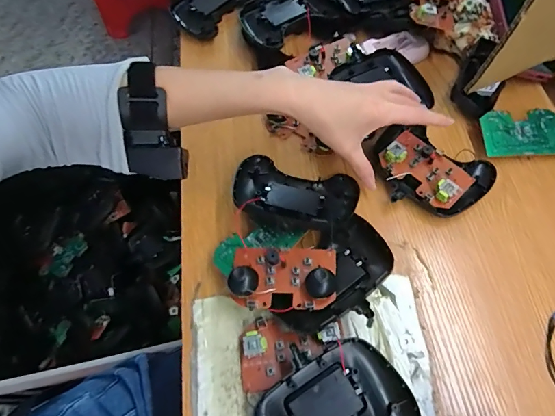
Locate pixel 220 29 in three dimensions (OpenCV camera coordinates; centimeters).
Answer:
(-7.6, -24.1, 54.4)

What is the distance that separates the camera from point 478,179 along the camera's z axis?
1.306 feet

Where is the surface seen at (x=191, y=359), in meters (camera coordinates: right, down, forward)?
(-0.074, 0.133, 0.355)

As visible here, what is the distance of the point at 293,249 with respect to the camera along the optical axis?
1.192ft

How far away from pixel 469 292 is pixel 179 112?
0.310 metres

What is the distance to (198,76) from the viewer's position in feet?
1.098

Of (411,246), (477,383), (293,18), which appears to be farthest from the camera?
(293,18)

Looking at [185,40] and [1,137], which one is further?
[185,40]

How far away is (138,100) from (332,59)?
0.843 ft

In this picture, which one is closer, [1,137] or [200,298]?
[1,137]

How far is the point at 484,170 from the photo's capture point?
40.1 cm

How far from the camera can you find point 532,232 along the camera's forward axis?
0.382 metres

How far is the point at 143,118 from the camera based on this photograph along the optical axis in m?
0.340

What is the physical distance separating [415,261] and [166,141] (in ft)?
0.846

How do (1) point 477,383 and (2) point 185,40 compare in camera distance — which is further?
(2) point 185,40

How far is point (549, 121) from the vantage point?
1.367 feet

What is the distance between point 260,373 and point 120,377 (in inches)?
9.48

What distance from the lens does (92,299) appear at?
928 millimetres

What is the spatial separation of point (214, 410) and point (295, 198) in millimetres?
198

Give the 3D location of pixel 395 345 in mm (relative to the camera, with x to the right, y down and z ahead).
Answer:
(105, 121, 342)

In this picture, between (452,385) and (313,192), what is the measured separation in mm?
214

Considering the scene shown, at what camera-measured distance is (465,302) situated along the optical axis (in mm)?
357

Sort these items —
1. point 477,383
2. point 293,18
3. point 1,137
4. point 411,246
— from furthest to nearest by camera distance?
point 293,18 → point 411,246 → point 477,383 → point 1,137
